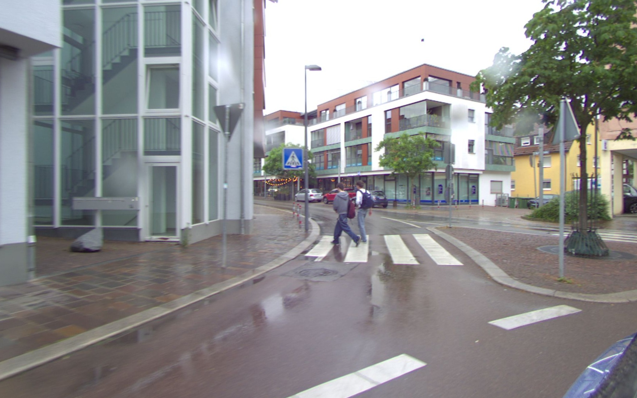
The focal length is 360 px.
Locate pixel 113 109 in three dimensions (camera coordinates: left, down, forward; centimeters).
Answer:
(644, -270, 1108)

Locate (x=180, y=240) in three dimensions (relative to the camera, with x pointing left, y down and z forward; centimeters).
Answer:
(370, 109, 961)

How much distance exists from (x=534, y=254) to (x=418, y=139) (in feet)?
70.6

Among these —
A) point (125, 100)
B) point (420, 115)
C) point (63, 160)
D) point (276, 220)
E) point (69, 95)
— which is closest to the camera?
point (63, 160)

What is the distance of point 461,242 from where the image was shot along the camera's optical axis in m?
9.77

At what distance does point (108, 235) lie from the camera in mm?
9726

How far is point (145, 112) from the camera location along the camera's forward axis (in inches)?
378

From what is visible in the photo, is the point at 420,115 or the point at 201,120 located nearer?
the point at 201,120

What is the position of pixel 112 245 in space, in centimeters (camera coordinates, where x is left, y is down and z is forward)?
(515, 111, 891)

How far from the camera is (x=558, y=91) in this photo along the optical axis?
835 cm

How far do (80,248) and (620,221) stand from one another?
19513 mm

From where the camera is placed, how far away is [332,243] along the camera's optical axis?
34.3 ft

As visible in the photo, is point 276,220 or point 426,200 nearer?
point 276,220

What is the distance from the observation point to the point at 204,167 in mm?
10870

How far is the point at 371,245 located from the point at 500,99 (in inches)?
206

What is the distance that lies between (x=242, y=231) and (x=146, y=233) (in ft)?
10.4

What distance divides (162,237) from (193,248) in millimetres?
885

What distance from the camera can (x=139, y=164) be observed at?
31.5 feet

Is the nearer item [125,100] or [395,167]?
[125,100]

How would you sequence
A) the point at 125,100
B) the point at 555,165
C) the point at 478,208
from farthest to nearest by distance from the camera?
the point at 555,165
the point at 478,208
the point at 125,100

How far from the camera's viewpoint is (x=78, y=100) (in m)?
12.3

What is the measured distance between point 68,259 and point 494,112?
1019cm

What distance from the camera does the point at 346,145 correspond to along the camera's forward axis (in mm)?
41808
